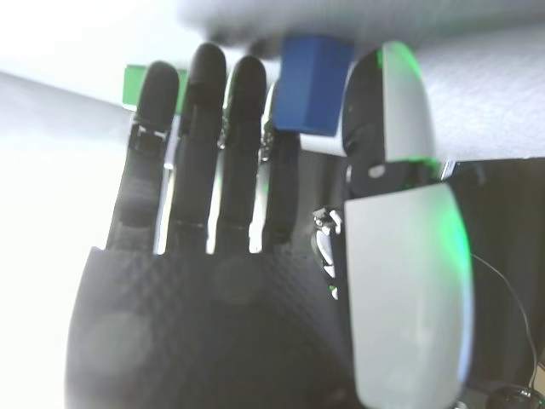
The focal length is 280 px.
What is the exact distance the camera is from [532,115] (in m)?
0.161

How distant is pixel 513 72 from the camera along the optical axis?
4.46 inches

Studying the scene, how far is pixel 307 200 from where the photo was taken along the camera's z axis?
1020 millimetres

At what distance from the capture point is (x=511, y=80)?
12.1cm

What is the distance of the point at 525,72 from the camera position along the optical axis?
0.111 m

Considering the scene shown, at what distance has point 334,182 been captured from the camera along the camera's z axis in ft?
3.313

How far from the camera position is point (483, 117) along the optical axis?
18.5 cm
